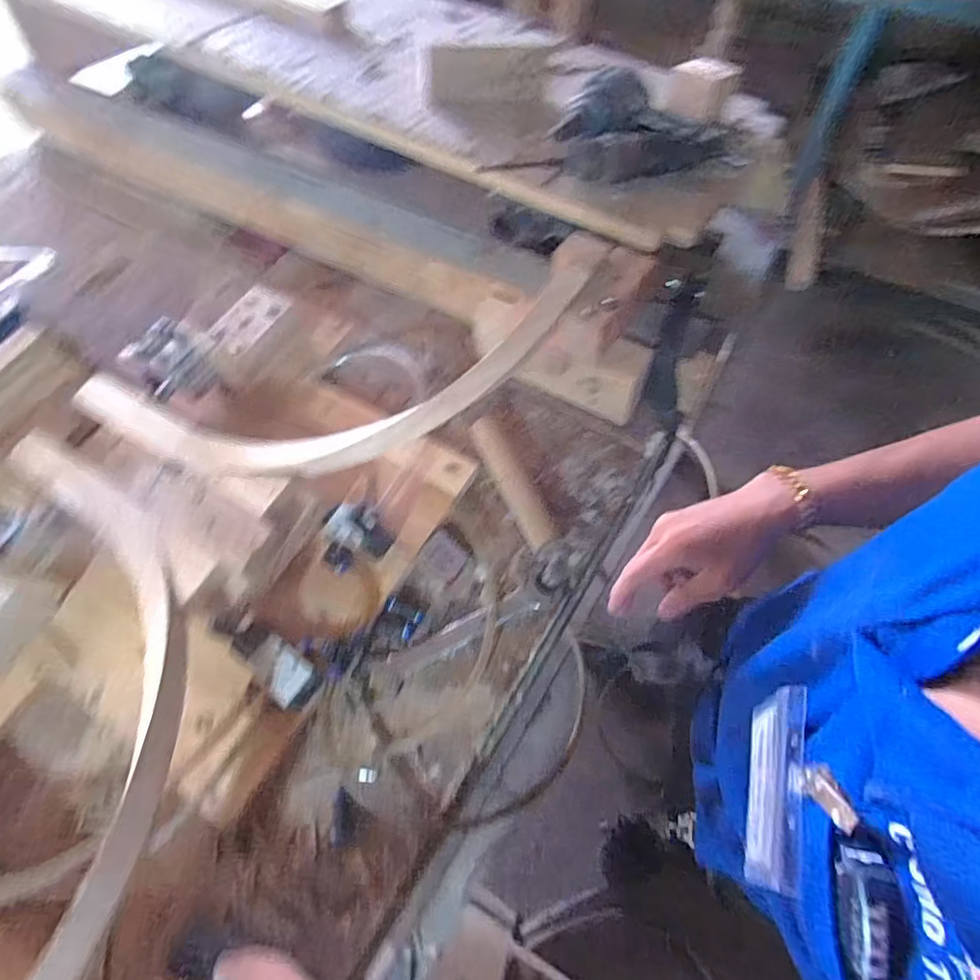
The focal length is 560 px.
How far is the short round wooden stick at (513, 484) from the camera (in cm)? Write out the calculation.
Edge pixels: (478, 418), (547, 545)
Actual size ≈ 17.8 cm
Size in the image = √((547 − 478)² + (545 − 418)²) = 145 px
Distance from the camera = focal length × actual size ÷ size in the image = 560 × 17.8 ÷ 145 = 68.7 cm
